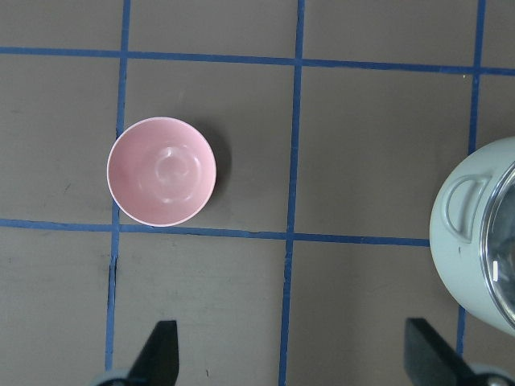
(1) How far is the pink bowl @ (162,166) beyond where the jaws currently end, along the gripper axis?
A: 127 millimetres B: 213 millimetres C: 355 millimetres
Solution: C
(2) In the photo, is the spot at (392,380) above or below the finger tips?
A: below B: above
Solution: A
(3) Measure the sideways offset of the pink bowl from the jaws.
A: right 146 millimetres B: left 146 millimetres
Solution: B
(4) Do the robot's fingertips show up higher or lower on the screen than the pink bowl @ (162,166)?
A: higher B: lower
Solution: B
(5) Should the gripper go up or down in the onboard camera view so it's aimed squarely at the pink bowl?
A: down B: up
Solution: B
